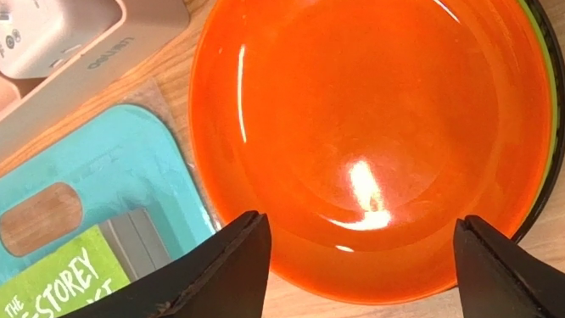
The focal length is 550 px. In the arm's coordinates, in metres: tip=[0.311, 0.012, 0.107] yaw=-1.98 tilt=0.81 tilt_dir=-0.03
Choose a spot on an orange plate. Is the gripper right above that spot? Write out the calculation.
Orange plate: pixel (372, 106)
Where the gripper would land: (434, 177)
Offset right in the image: about -0.027 m
Offset up in the image: about 0.029 m
Image right, in the arm's axes = (cos(yaw), sin(yaw)) = (cos(-1.98), sin(-1.98)) = (-0.398, -0.917)
Image up, in the arm's axes = (-sin(yaw), cos(yaw)) = (0.917, -0.398)
Move = offset right * image right + offset up * image up = -0.027 * (-0.398, -0.917) + 0.029 * (0.917, -0.398) = (0.037, 0.013) m
Target = tip + move = (0.311, 0.012) + (0.037, 0.013) = (0.348, 0.025) m
Length of the move = sqrt(0.037^2 + 0.013^2) = 0.039 m
Lined up (within 0.02 m)? 0.039 >= 0.02, so no
